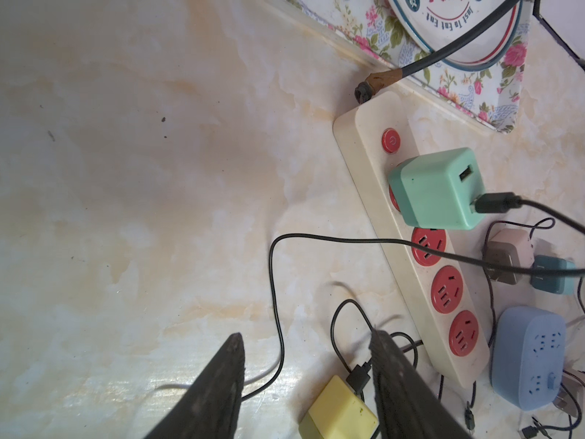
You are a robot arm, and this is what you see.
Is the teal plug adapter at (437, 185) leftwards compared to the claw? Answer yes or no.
no
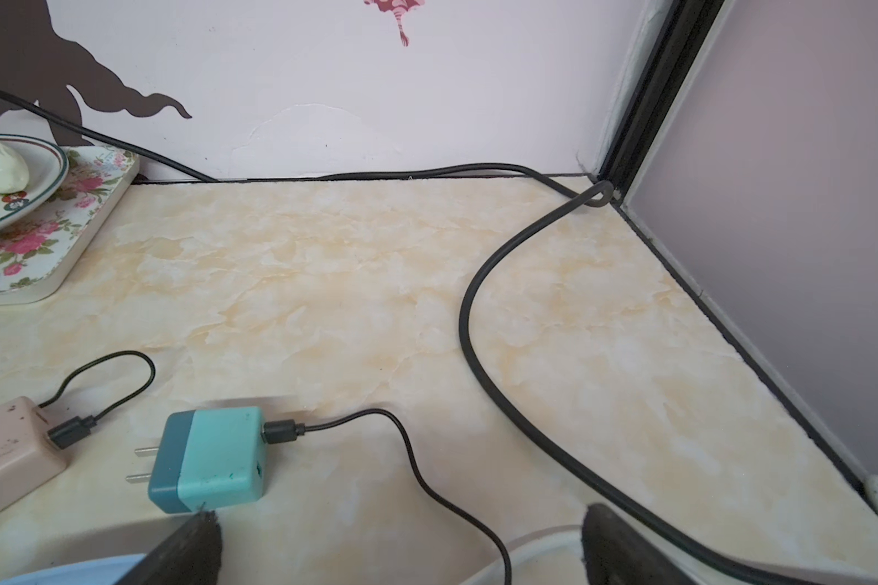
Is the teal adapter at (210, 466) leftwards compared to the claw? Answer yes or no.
yes
